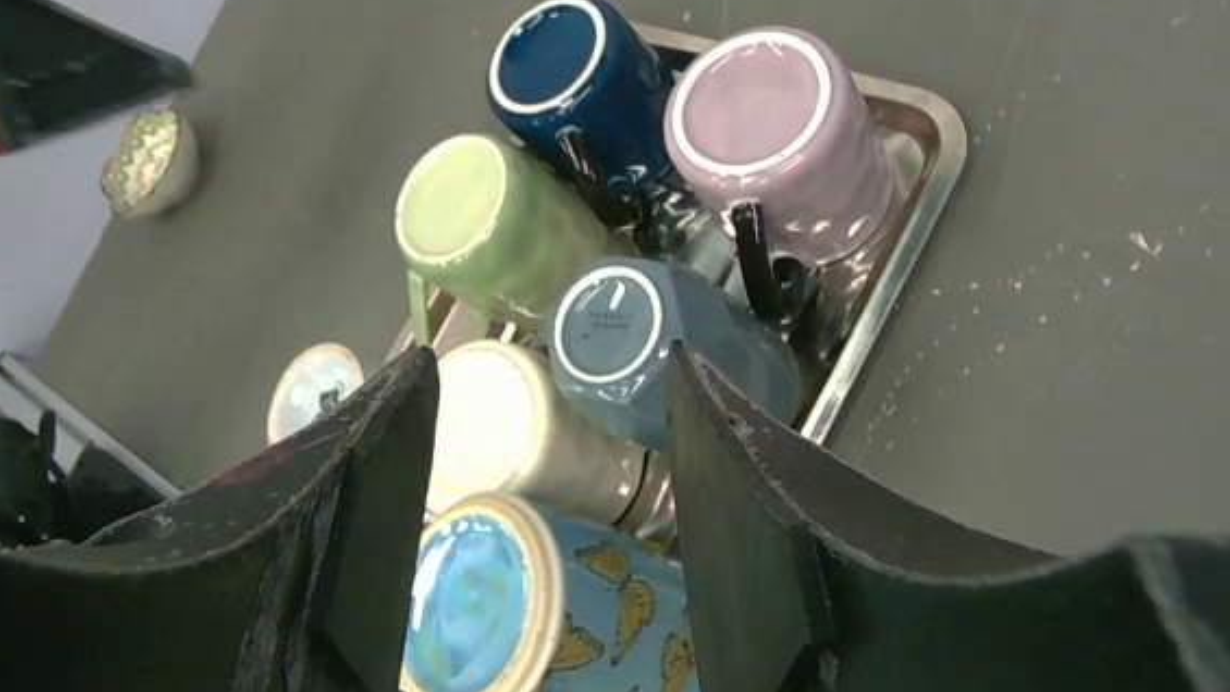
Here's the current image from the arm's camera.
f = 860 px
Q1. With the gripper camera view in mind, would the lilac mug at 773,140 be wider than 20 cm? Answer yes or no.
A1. No.

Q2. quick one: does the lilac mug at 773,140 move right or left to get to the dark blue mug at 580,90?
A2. Left.

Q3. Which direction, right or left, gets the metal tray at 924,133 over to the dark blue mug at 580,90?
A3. Left.

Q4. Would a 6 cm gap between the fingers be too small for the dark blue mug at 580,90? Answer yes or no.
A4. Yes.

